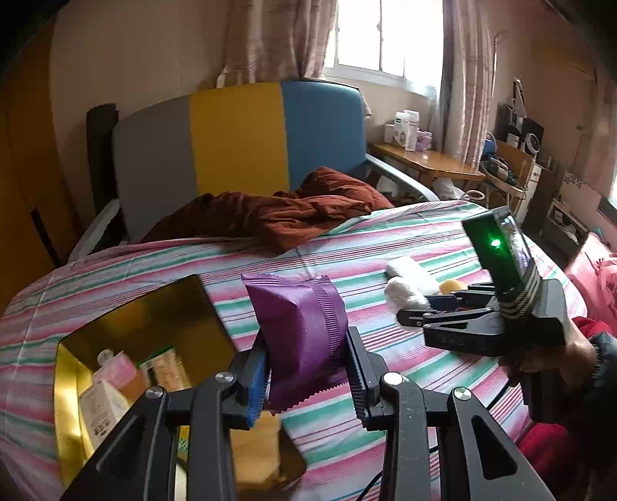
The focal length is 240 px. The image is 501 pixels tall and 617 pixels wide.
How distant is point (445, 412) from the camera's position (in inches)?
2.27

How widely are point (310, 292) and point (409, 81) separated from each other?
67.95 inches

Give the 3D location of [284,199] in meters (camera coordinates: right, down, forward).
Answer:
(-0.046, -0.098, 0.455)

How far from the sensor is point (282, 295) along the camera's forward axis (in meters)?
0.101

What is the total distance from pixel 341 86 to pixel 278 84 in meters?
0.289

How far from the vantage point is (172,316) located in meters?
0.302

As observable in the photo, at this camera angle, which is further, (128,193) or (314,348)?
(128,193)

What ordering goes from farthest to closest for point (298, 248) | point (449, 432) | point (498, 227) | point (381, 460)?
point (298, 248) > point (381, 460) > point (498, 227) > point (449, 432)

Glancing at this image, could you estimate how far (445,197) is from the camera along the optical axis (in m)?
1.045

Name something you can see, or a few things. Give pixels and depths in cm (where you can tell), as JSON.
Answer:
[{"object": "wooden side table", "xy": [428, 158], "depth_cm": 111.0}, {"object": "gold-lined box", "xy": [68, 405]}, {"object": "purple snack packet", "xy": [301, 332], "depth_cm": 9.6}]

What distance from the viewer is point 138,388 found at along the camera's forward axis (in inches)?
7.90

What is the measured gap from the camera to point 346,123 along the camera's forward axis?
949mm

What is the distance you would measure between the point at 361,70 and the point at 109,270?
1.521m

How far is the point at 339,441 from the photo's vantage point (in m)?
0.177

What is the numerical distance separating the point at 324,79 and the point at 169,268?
108.2 cm

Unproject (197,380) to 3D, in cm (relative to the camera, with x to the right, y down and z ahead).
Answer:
(-13.2, 15.0, 22.8)

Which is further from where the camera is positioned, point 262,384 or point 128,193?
point 128,193

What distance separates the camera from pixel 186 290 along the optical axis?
0.300 m
